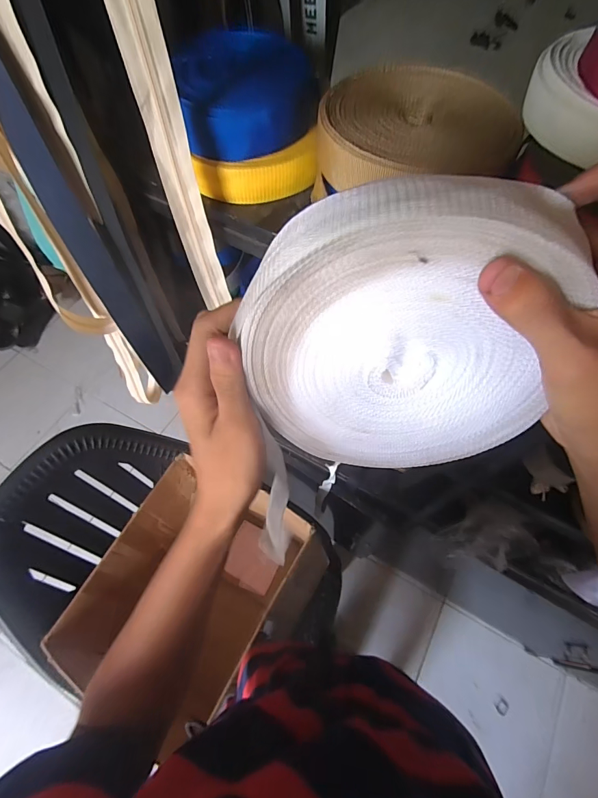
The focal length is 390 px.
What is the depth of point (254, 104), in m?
0.339
